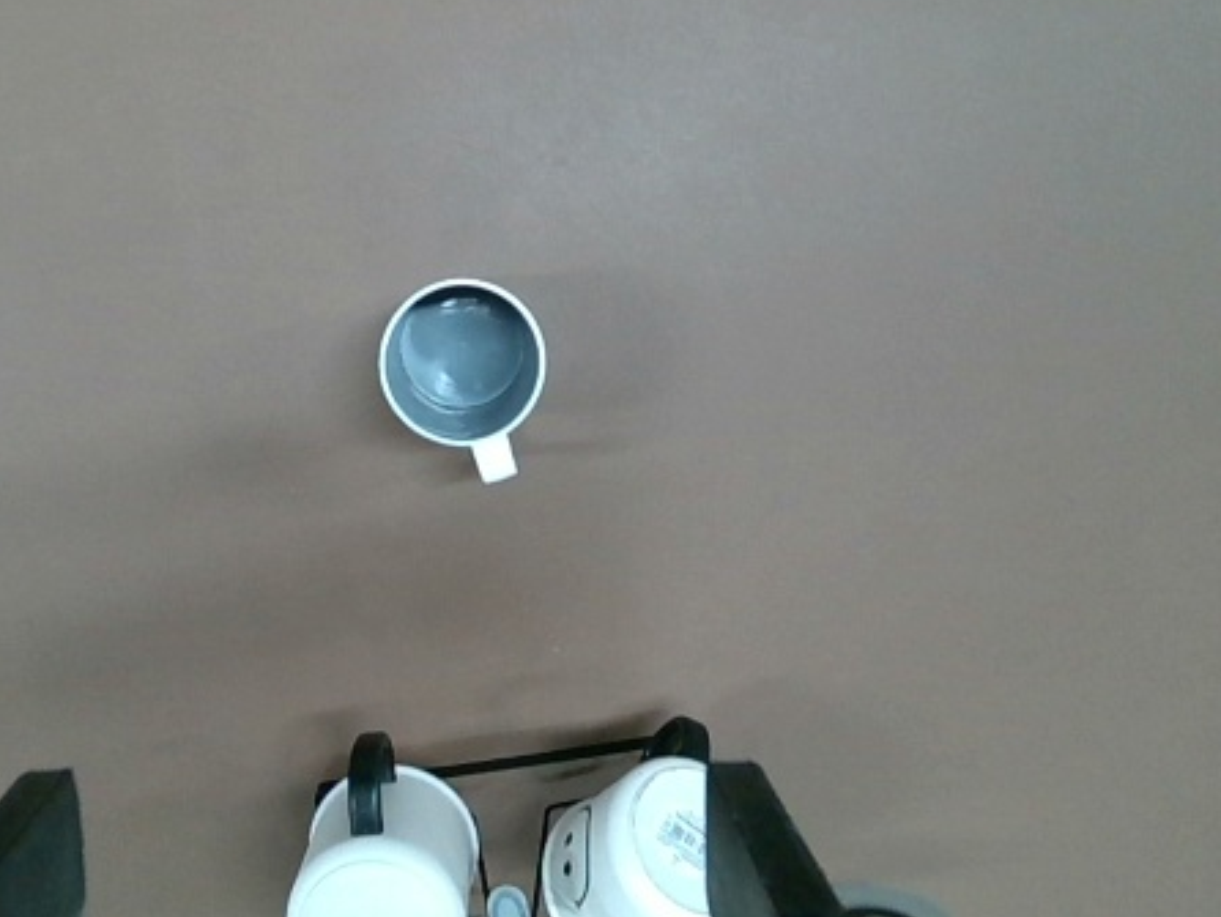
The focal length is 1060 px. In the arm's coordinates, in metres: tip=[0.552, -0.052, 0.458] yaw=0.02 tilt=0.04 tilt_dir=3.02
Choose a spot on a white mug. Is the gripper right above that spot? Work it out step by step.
White mug: pixel (625, 858)
Going straight down, the gripper lands at: (463, 428)
Gap right in the image ~ 0.077 m
Gap up in the image ~ -0.201 m
Image right, in the arm's axes = (cos(yaw), sin(yaw)) = (cos(0.02), sin(0.02)) = (1.000, 0.020)
Image up, in the arm's axes = (-sin(yaw), cos(yaw)) = (-0.020, 1.000)
Move = gap right * image right + gap up * image up = 0.077 * (1.000, 0.020) + (-0.201) * (-0.020, 1.000) = (0.081, -0.199) m
New position = tip + move = (0.552, -0.052) + (0.081, -0.199) = (0.633, -0.251) m
Distance to move = sqrt(0.081**2 + (-0.199)**2) = 0.215 m
Lined up (within 0.02 m)? 0.215 >= 0.02, so no
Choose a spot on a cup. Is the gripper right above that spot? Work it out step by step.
Cup: pixel (381, 888)
Going straight down, the gripper lands at: (463, 428)
Gap right in the image ~ -0.041 m
Gap up in the image ~ -0.214 m
Image right, in the arm's axes = (cos(yaw), sin(yaw)) = (cos(0.02), sin(0.02)) = (1.000, 0.020)
Image up, in the arm's axes = (-sin(yaw), cos(yaw)) = (-0.020, 1.000)
Move = gap right * image right + gap up * image up = -0.041 * (1.000, 0.020) + (-0.214) * (-0.020, 1.000) = (-0.037, -0.215) m
New position = tip + move = (0.552, -0.052) + (-0.037, -0.215) = (0.515, -0.267) m
Distance to move = sqrt((-0.037)**2 + (-0.215)**2) = 0.218 m
Lined up (within 0.02 m)? 0.218 >= 0.02, so no
